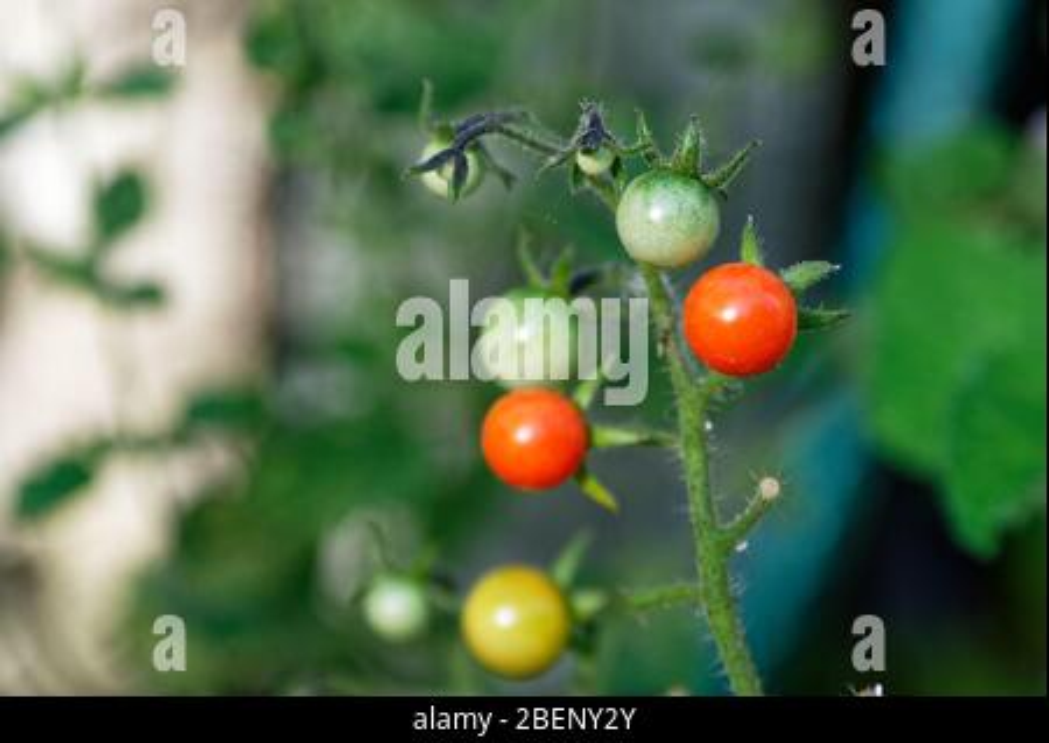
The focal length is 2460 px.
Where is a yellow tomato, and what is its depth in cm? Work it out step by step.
Pixel: (516, 623)
Edge pixels: (504, 567), (530, 676)
Size in pixels = √((530 - 504)² + (676 - 567)²) = 112 px
Physical size ≈ 2.7 cm
Depth = focal length × physical size / size in pixels = 2460 × 2.7 / 112 = 59.3 cm
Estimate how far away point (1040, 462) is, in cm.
70.6
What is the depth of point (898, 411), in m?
0.849
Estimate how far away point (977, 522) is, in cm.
68.5
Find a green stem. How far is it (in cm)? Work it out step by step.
Pixel: (702, 504)
Edge pixels: (656, 271), (744, 695)
Size in pixels = √((744 - 656)² + (695 - 271)²) = 433 px
Physical size ≈ 9.6 cm
Depth = focal length × physical size / size in pixels = 2460 × 9.6 / 433 = 54.5 cm
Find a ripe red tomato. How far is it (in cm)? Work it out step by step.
Pixel: (740, 320)
Edge pixels: (693, 285), (786, 352)
Size in pixels = √((786 - 693)² + (352 - 285)²) = 115 px
Physical size ≈ 2.4 cm
Depth = focal length × physical size / size in pixels = 2460 × 2.4 / 115 = 51.3 cm
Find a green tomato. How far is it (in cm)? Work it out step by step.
Pixel: (667, 220)
Edge pixels: (616, 210), (719, 227)
Size in pixels = √((719 - 616)² + (227 - 210)²) = 104 px
Physical size ≈ 2.2 cm
Depth = focal length × physical size / size in pixels = 2460 × 2.2 / 104 = 52.0 cm
